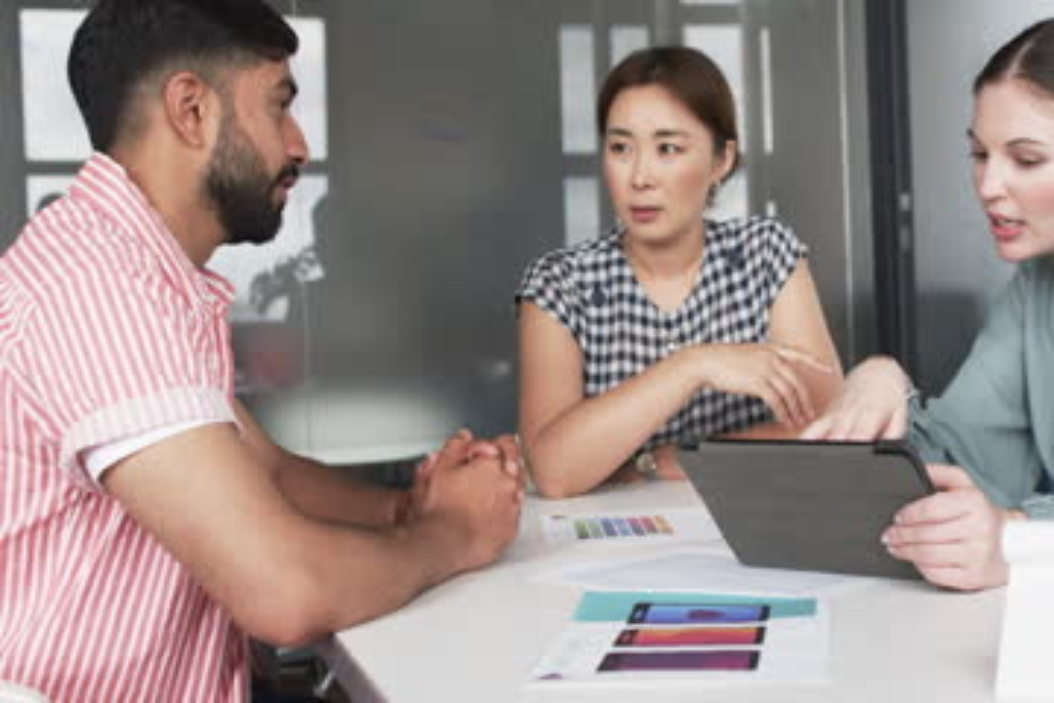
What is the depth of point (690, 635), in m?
1.267
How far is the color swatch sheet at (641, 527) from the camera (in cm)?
186.7
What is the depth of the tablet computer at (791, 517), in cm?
142.6
